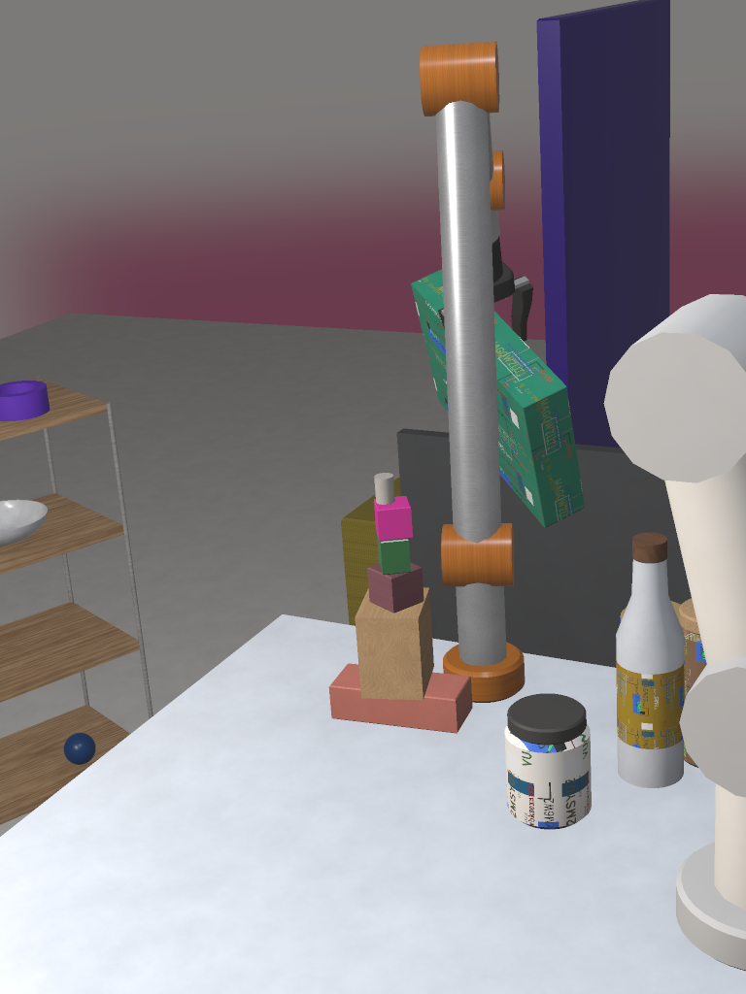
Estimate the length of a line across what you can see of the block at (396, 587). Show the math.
Real span ≈ 5.2 cm
Edges: (369, 589), (422, 586)
Apparent span = √((422 − 369)² + (589 − 586)²) = 53 px
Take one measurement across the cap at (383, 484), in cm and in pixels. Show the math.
Real span ≈ 3.0 cm
Edges: (383, 473), (385, 504)
Apparent span = √((385 − 383)² + (504 − 473)²) = 31 px
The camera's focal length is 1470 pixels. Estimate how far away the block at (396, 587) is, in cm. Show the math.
Depth = focal length × real span ÷ apparent span = 1470 × 5.2 ÷ 53 = 144.2 cm
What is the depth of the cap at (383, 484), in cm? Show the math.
Depth = focal length × real span ÷ apparent span = 1470 × 3.0 ÷ 31 = 142.3 cm
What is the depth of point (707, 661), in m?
1.066
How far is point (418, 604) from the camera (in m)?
1.434
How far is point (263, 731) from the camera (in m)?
1.473
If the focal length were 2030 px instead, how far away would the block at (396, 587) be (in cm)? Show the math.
Depth = focal length × real span ÷ apparent span = 2030 × 5.2 ÷ 53 = 199.2 cm
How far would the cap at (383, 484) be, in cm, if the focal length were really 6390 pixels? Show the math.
Depth = focal length × real span ÷ apparent span = 6390 × 3.0 ÷ 31 = 618.4 cm
